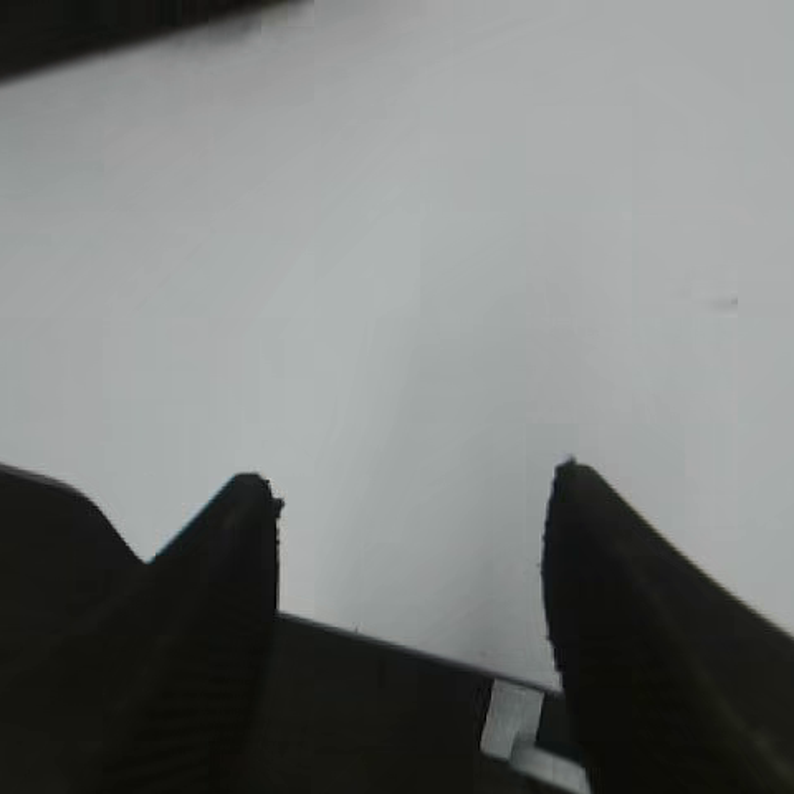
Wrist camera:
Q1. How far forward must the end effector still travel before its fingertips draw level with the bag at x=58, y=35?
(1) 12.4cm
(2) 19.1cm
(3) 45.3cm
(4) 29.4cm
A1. (4)

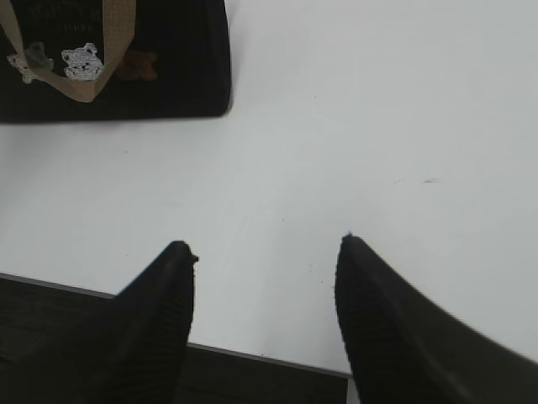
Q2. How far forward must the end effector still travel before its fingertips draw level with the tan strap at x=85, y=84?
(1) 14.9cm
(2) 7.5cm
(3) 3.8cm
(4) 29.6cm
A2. (4)

